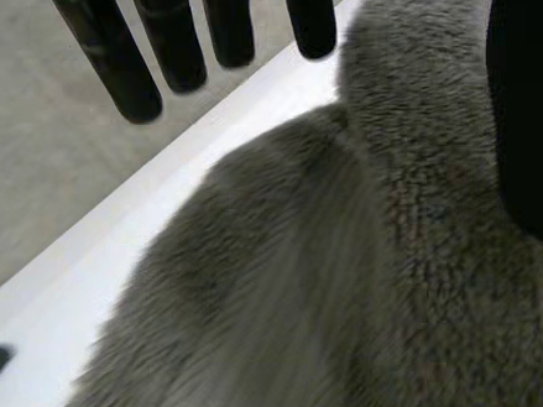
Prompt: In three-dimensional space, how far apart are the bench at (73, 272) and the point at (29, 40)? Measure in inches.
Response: 11.8

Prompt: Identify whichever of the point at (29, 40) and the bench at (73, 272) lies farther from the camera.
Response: point at (29, 40)

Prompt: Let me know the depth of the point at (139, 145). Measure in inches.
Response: 23.5

